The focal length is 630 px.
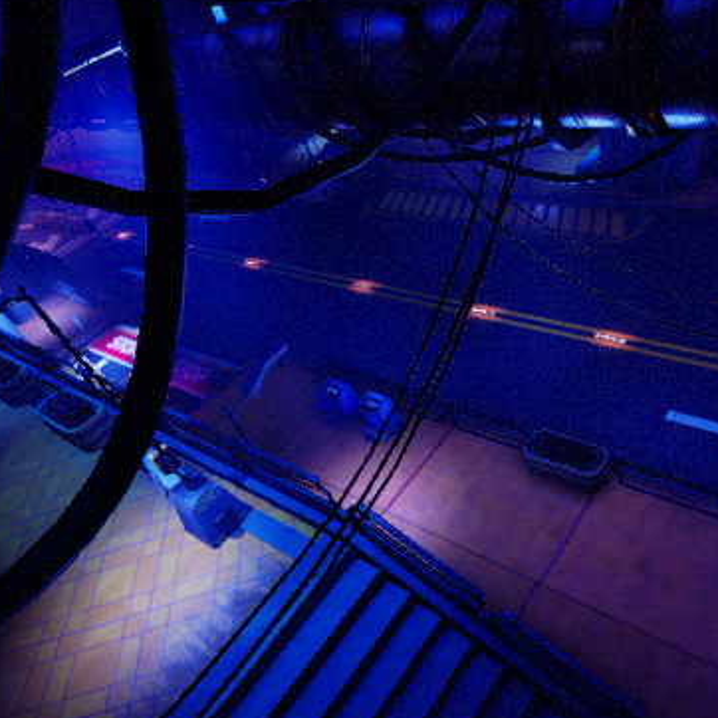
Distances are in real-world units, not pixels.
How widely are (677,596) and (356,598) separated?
23.8 ft

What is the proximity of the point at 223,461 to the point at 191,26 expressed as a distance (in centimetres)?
817

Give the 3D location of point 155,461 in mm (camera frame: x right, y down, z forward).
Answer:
(-3630, 1938, 12245)

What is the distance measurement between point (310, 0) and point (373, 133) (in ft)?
14.1

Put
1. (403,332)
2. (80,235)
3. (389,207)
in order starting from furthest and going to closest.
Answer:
(80,235), (389,207), (403,332)

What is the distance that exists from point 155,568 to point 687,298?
58.2 feet

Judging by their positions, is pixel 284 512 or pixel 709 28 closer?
pixel 709 28

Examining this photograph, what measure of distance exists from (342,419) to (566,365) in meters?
7.51

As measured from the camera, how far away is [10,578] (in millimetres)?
3360

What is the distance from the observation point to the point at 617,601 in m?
13.2

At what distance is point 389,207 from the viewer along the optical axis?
32668 millimetres

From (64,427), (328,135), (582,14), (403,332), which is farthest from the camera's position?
(403,332)

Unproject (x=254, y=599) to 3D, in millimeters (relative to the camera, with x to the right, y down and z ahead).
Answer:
(-1823, 4406, 11578)

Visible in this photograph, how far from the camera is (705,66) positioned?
5754mm

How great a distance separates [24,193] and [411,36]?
19.5 ft

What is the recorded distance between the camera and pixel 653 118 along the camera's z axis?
6.43m

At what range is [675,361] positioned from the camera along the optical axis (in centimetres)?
1820

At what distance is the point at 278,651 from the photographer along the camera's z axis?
10932 mm

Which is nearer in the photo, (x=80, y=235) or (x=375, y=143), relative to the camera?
(x=375, y=143)

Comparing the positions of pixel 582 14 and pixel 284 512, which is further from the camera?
pixel 284 512

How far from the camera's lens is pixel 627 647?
12.3 metres

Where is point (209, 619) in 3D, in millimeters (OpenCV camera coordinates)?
(-2628, 4744, 11610)

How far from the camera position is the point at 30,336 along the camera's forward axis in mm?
34100
